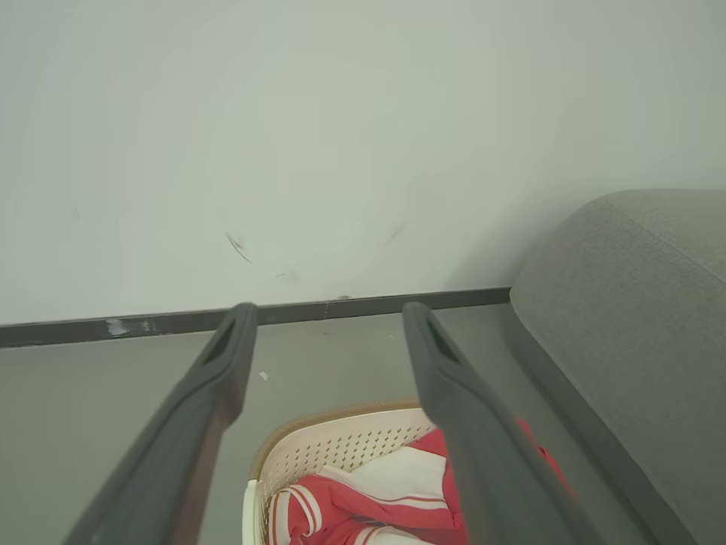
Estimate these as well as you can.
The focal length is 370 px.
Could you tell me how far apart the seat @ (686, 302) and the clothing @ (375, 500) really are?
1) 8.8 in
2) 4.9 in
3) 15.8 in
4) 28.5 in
3
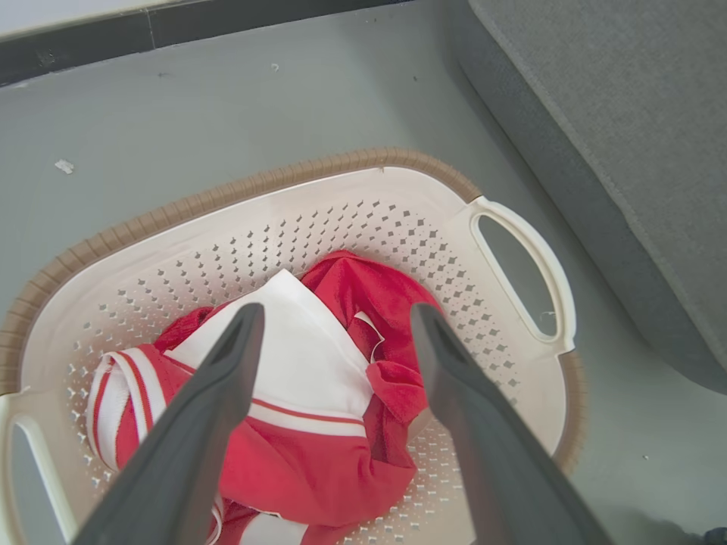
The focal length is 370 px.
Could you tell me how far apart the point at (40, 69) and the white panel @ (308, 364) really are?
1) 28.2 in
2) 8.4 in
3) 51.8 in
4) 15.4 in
4
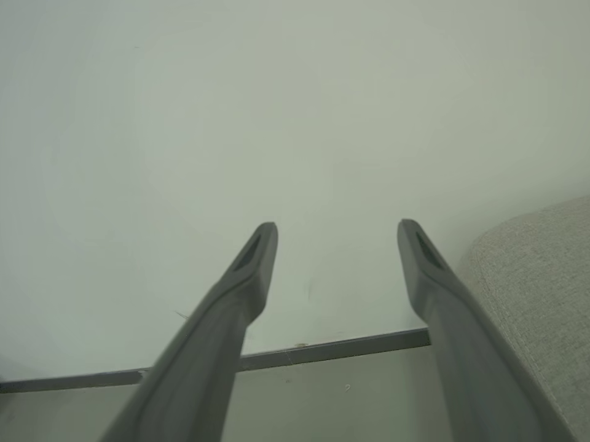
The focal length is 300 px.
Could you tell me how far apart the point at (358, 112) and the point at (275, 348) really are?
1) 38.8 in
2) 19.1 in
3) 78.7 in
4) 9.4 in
2
